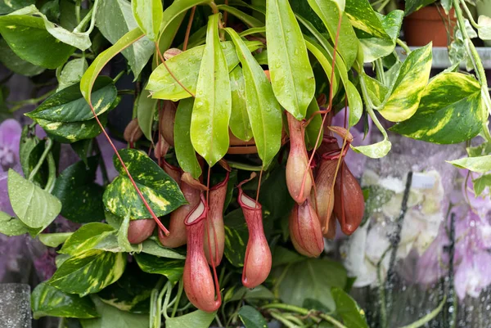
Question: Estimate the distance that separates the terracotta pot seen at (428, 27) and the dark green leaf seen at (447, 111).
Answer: 250 millimeters.

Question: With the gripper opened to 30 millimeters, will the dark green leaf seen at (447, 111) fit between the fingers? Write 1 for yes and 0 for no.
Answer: 0

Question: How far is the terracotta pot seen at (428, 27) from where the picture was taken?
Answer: 1143 millimeters.

